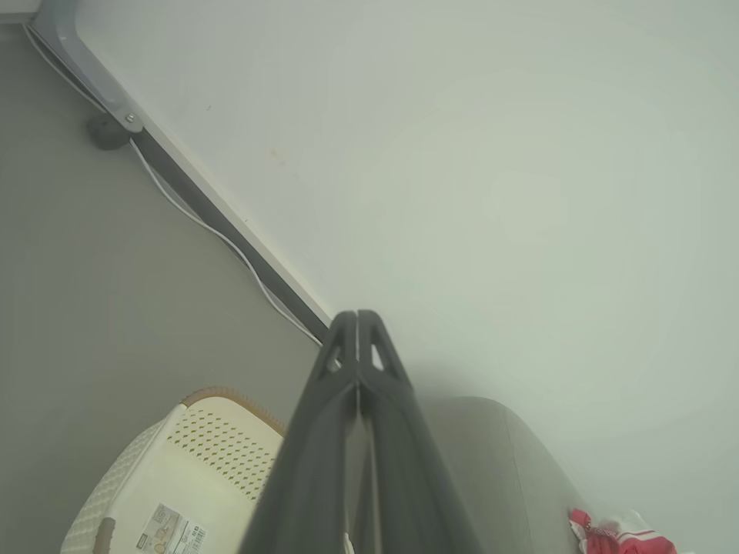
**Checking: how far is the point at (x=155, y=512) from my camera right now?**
43.2 centimeters

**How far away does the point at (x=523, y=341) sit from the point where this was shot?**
80.4 centimeters

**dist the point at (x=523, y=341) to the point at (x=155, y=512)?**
71.7 centimeters

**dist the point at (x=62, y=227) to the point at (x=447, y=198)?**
59.2 centimeters

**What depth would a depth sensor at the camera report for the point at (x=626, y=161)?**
58.5 centimeters

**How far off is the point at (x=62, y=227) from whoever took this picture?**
51.4 centimeters

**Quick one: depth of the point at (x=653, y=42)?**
49.9 centimeters

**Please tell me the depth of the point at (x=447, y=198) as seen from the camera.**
66.2 centimeters

